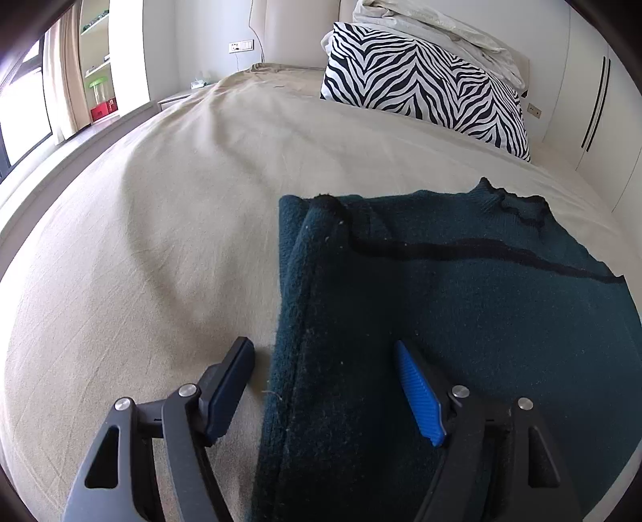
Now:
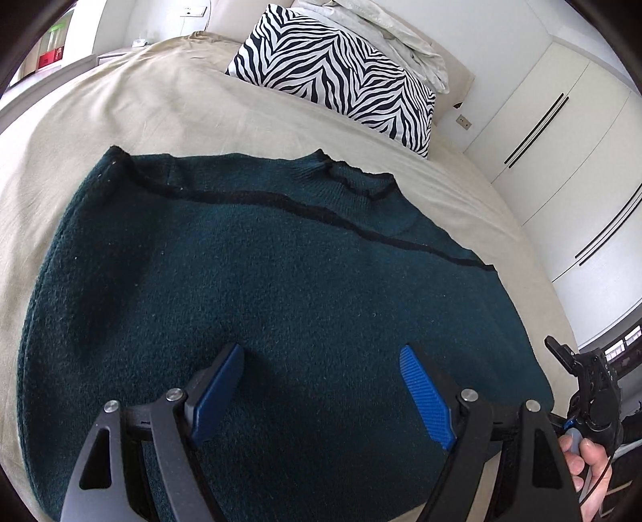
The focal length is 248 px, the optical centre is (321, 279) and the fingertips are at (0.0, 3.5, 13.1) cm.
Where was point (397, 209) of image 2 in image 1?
[553, 233]
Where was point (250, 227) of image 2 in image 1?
[496, 285]
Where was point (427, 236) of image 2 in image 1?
[577, 256]
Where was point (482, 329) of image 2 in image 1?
[627, 343]
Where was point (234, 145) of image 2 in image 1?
[402, 177]
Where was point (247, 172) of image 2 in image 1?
[442, 212]
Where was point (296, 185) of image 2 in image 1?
[485, 222]
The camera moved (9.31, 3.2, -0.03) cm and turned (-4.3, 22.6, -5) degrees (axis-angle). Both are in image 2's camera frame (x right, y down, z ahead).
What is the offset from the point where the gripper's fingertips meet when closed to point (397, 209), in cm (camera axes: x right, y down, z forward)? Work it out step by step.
In image 1: (553, 233)
Lens distortion: noticeable, but triangulation still works here
With the camera's turn undone = (553, 233) rotated by (4.3, -22.6, 5) degrees = (418, 238)
Disparity in y = 238 - 209 = 29 px
Pixels from centre = 238 - 279 = -41 px
Depth = (focal length × move down - pixels from centre × move ahead) / disparity = (248 × 3.2 - (-41) × (-0.03)) / 29 = (793.6 - 1.23) / 29 = 792.37 / 29 = 27.3 cm
Right of the camera ≈ 8.9 cm
Down from the camera ≈ -8.3 cm
Offset = (right, down, depth) - fingertips = (8.9, -8.3, 27.3) - (0.0, 3.5, 13.1) = (8.9, -11.8, 14.2) cm
Is that point where the fingertips would close? no
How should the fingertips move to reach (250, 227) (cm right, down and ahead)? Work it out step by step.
In image 1: (496, 285)
Lens distortion: too large to triangulate
Estimated depth ≈ 15.7 cm
Right of the camera ≈ -4.7 cm
Down from the camera ≈ -3.5 cm
Offset = (right, down, depth) - fingertips = (-4.7, -3.5, 15.7) - (0.0, 3.5, 13.1) = (-4.7, -7.0, 2.6) cm
Is that point where the fingertips would close? no
